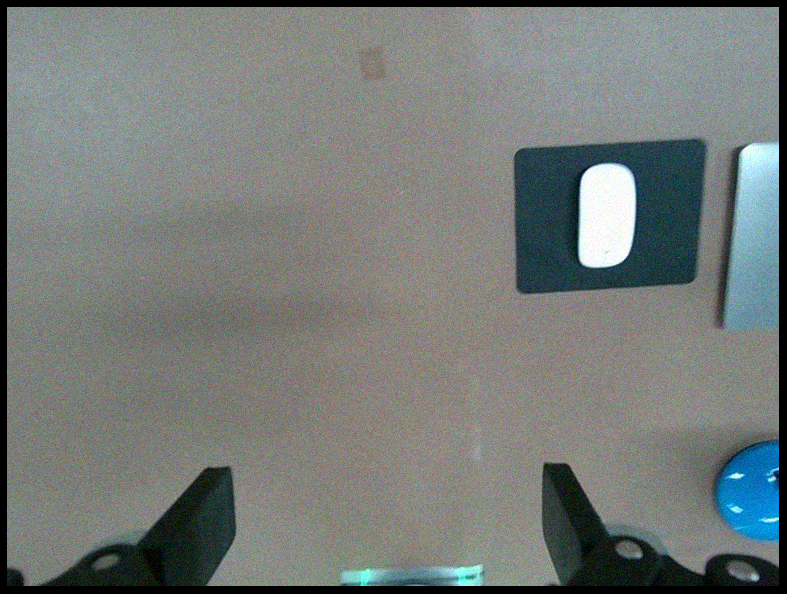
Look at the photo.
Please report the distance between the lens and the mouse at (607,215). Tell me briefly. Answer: Estimated at 0.568m.
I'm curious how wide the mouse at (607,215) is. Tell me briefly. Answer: Best guess: 0.063m.
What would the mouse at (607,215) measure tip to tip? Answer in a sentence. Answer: I'd put the mouse at (607,215) at 0.114m.
